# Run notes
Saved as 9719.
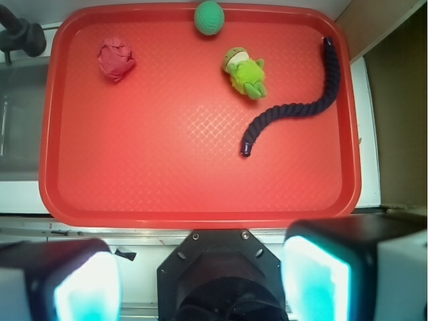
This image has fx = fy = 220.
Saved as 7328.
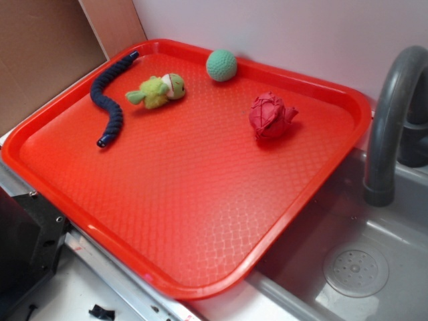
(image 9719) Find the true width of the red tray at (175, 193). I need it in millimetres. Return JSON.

{"value_mm": 264}

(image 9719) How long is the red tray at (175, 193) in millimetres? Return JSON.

{"value_mm": 418}

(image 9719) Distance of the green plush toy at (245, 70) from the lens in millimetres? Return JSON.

{"value_mm": 276}

